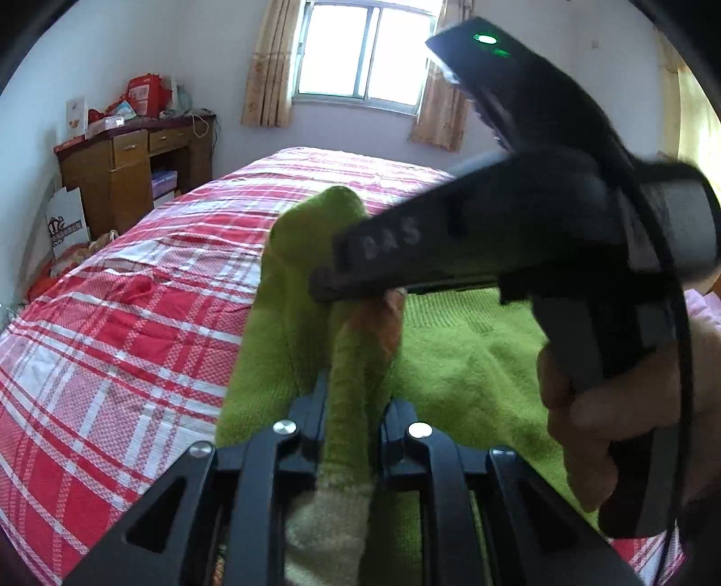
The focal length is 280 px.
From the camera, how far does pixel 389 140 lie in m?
1.771

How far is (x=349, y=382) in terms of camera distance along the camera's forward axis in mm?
82

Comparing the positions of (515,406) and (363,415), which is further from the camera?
(515,406)

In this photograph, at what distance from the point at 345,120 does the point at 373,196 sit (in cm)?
164.5

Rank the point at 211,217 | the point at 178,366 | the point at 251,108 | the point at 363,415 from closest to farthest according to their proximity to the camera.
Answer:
1. the point at 363,415
2. the point at 178,366
3. the point at 211,217
4. the point at 251,108

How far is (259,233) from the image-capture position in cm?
29.7

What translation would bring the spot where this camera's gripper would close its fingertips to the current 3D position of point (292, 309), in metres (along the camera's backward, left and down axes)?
(-0.007, 0.030, -0.034)

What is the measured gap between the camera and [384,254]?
0.245 feet

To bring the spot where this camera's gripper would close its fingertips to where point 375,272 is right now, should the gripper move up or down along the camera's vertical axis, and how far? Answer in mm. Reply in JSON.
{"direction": "up", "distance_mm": 45}

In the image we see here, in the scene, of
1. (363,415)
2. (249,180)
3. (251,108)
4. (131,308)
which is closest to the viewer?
(363,415)

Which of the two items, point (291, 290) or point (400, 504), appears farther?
point (291, 290)

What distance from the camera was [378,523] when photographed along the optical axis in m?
0.083

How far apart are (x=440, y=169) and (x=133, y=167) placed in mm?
2052

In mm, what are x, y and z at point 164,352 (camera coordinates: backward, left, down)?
(-147, 121, 30)

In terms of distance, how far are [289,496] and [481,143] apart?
2300mm

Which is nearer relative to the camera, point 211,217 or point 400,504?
point 400,504

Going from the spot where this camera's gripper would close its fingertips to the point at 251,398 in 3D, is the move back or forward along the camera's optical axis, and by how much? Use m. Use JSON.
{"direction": "back", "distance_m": 0.024}

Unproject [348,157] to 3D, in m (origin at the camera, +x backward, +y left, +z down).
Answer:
(-1.024, 0.014, -0.620)

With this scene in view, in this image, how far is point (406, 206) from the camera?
0.222 feet

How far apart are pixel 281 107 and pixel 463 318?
2042mm

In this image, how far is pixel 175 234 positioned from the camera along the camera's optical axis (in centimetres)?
26.5

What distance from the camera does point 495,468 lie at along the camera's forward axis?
55 mm

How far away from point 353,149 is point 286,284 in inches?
80.08

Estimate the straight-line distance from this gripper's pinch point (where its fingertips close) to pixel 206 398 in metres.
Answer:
0.082

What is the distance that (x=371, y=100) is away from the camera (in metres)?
1.624

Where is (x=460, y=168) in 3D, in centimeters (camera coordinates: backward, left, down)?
(-183.8, -84.5, -108.0)
